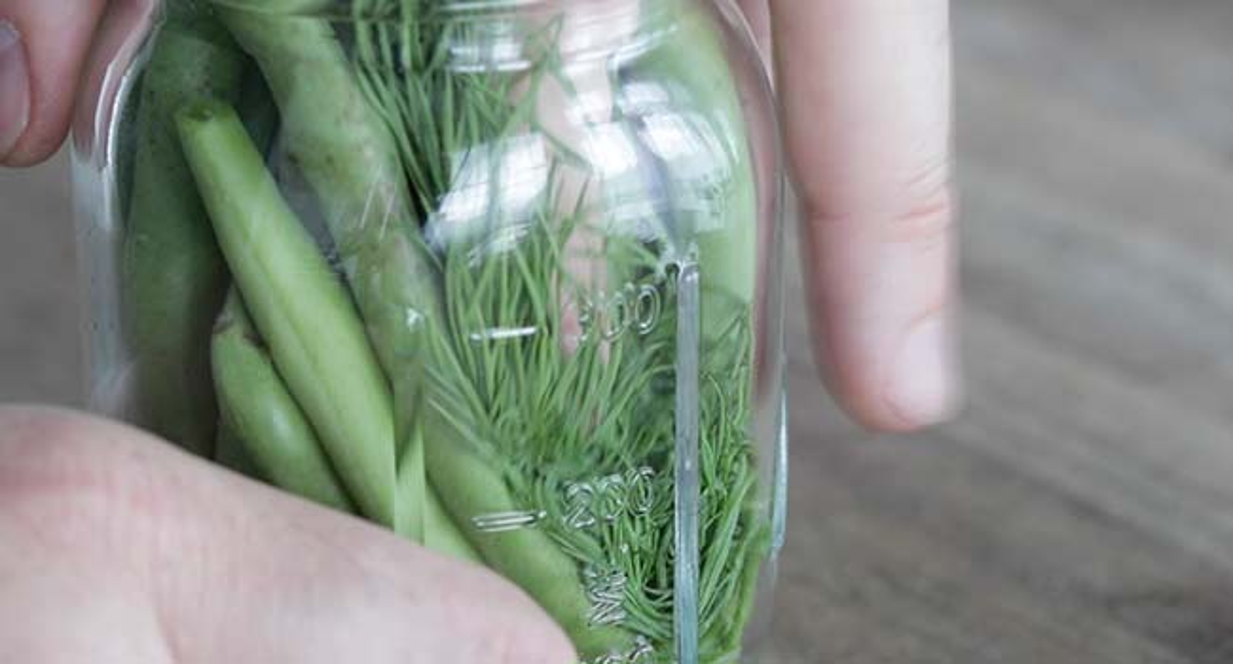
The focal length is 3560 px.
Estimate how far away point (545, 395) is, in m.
0.414
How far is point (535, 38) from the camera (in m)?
0.409
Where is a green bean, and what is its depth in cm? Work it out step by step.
Pixel: (294, 304)
Edge pixels: (200, 103), (393, 520)
Size in pixels = sqrt((393 - 200)**2 + (520 - 103)**2) = 459 px
Actual size ~ 5.3 cm
Distance = focal length * actual size / size in pixels = 3560 * 5.3 / 459 = 41.1 cm
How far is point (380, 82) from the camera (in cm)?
40.5
